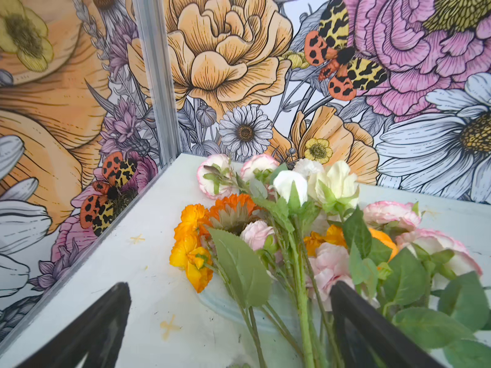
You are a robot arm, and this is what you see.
- Subtracting the camera distance of the flower at pixel 245,125 from that of the pink bloom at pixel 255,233, is the result negative or positive? Return JSON.
- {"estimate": "negative"}
- If a point cloud filter discards everything nearer than a cutoff distance, which of the flower at pixel 245,125 or the pink bloom could survive while the other is cut? Return JSON.
- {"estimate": "the flower"}
